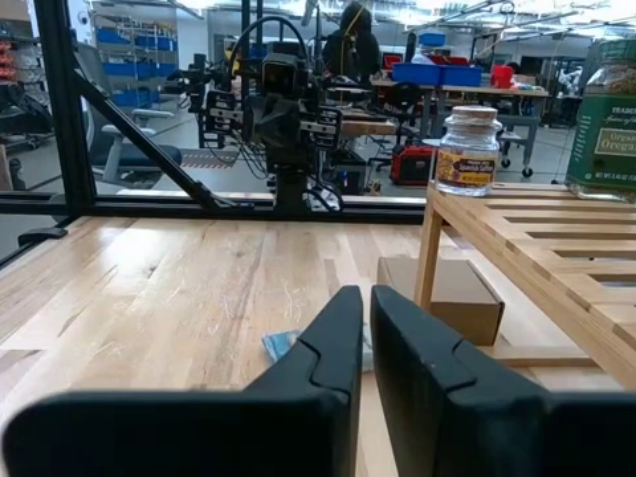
Looking at this photo, what's the depth of the surface at x=278, y=105?
Answer: 0.550 m
between the surface at x=591, y=363 and the surface at x=28, y=195 which is further from camera
Answer: The surface at x=28, y=195
Is the surface at x=306, y=86 at less than 1.4 m from the camera?
Answer: Yes
Are the camera and the surface at x=453, y=292 separated by more than 0.3 m?
Answer: Yes
